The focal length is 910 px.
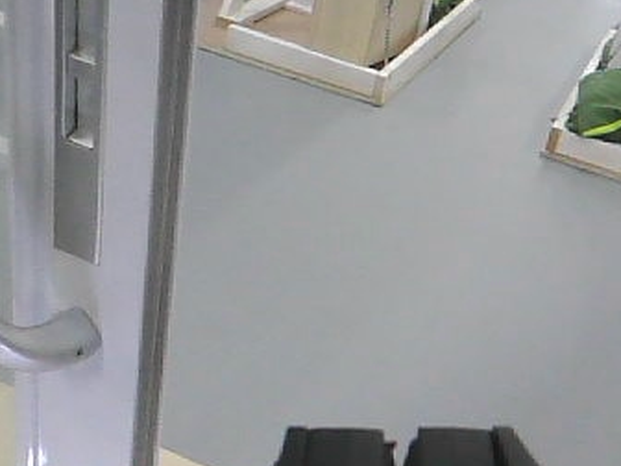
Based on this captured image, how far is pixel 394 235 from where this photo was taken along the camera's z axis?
7.020 feet

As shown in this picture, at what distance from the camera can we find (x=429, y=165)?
2489 mm

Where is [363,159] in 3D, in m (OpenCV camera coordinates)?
(0.143, -0.197, 2.467)

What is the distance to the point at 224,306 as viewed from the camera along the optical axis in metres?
1.823

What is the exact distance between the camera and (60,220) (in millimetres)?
467

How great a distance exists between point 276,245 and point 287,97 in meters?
0.842

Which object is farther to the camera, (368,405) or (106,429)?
(368,405)

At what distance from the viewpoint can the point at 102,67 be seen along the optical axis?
41.6cm

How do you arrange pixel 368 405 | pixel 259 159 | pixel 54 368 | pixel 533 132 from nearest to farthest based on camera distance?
1. pixel 54 368
2. pixel 368 405
3. pixel 259 159
4. pixel 533 132

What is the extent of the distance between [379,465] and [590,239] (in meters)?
2.256

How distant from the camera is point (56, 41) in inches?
16.37

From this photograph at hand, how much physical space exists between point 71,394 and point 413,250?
1.613 metres

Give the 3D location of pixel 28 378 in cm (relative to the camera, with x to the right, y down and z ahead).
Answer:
(-15.7, 8.2, 53.5)

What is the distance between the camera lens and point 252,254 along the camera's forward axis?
1993mm

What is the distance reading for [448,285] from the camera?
6.525ft

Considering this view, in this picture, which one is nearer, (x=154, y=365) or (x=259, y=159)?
(x=154, y=365)

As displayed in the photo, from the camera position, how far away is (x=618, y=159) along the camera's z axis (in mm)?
2586

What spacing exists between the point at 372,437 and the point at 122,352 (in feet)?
1.293

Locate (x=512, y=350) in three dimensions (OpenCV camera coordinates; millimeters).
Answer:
(410, 239, 1824)

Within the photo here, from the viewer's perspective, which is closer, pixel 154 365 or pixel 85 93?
pixel 85 93

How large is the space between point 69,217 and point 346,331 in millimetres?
1363

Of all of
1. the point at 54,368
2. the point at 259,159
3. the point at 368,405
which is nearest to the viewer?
the point at 54,368

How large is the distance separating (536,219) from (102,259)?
1957 millimetres
